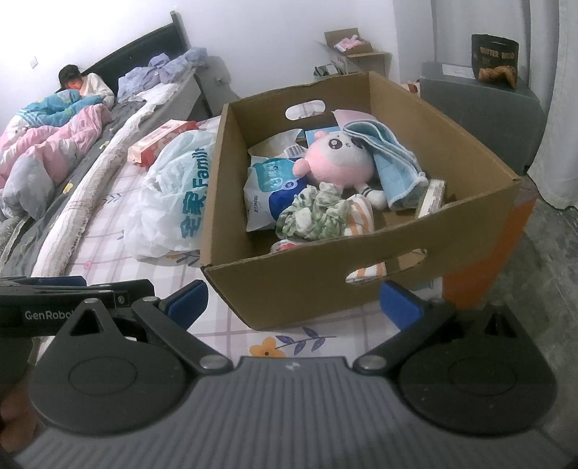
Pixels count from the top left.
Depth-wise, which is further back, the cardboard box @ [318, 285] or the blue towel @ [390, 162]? the blue towel
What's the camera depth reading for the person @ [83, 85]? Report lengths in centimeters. 158.6 cm
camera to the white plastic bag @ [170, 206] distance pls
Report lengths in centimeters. 33.3 cm
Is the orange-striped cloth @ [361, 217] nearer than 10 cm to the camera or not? no
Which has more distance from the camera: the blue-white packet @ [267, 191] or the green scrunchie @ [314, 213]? the blue-white packet
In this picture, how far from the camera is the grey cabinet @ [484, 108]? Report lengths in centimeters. 74.2 cm
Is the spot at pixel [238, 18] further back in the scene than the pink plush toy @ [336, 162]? yes
